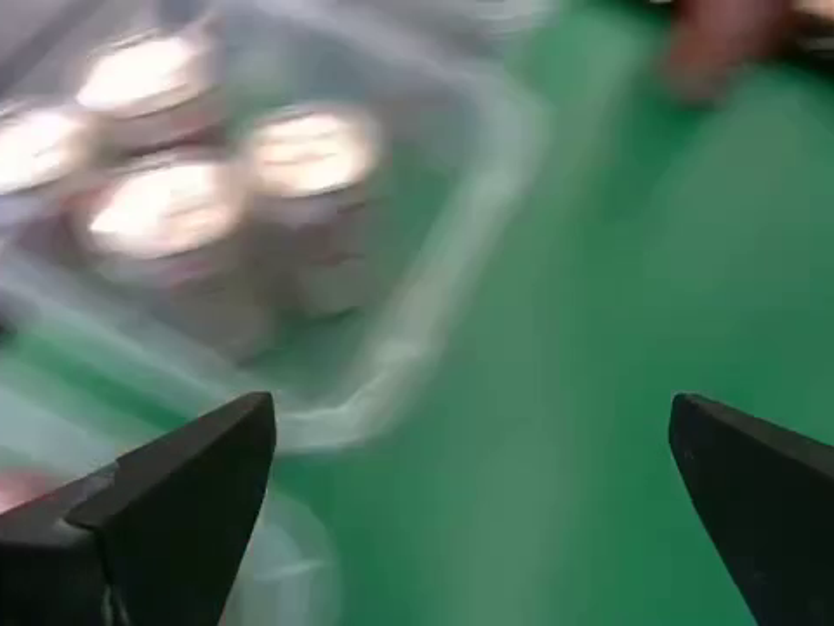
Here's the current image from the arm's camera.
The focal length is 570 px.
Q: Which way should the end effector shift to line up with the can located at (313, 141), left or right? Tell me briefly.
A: left
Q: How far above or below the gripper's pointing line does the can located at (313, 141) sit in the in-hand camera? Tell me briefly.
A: Target offset 45 millimetres up.
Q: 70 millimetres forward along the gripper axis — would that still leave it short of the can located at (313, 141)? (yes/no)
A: Yes.
